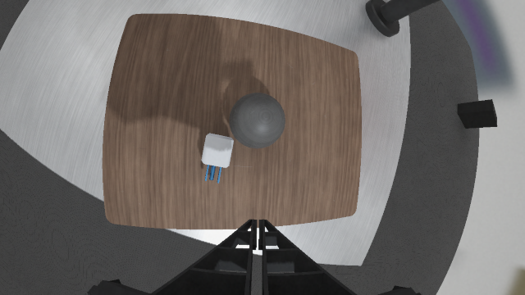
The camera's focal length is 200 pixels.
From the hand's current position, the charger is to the left.
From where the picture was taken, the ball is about 0.172m away.
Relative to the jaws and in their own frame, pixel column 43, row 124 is 0.278m left, 0.073m up and 0.035m forward.
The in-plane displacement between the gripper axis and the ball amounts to 0.001m left and 0.063m up.
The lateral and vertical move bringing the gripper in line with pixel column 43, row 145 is 0.278m left and 0.047m up.
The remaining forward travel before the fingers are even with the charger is 0.070m.
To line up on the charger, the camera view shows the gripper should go up.
